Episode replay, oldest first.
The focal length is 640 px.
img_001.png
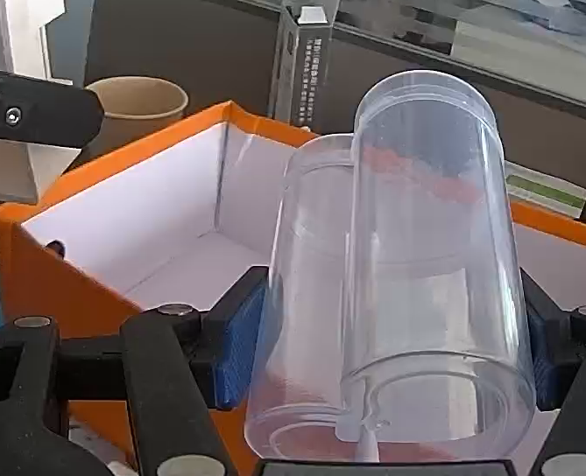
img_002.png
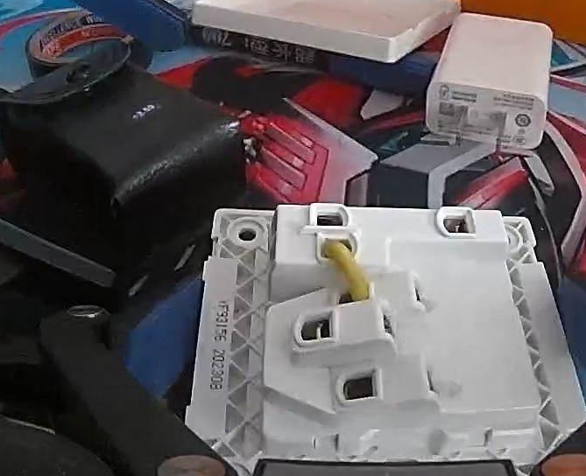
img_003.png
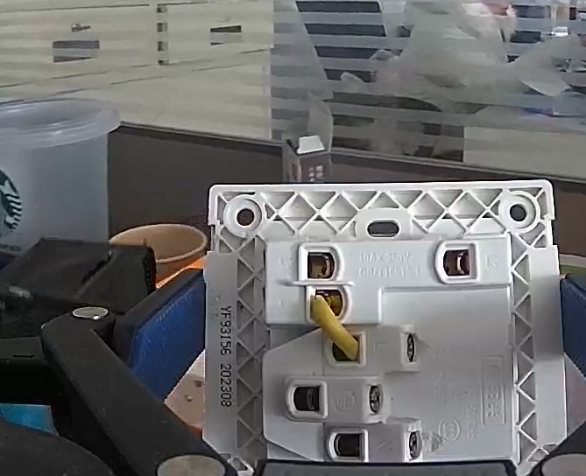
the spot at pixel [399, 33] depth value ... 20.1 inches
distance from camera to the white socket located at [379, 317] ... 4.8 inches
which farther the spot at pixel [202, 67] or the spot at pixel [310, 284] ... The spot at pixel [202, 67]
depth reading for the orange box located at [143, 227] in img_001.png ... 15.4 inches
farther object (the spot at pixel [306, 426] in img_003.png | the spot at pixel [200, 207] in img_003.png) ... The spot at pixel [200, 207] in img_003.png
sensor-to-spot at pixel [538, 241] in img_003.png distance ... 4.9 inches
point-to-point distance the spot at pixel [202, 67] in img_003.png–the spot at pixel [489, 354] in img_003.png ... 22.2 inches
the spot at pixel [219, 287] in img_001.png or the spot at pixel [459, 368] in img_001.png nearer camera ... The spot at pixel [459, 368] in img_001.png
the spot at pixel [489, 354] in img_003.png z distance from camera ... 4.7 inches
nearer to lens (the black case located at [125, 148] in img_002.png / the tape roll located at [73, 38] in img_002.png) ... The black case
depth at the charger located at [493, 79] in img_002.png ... 7.8 inches
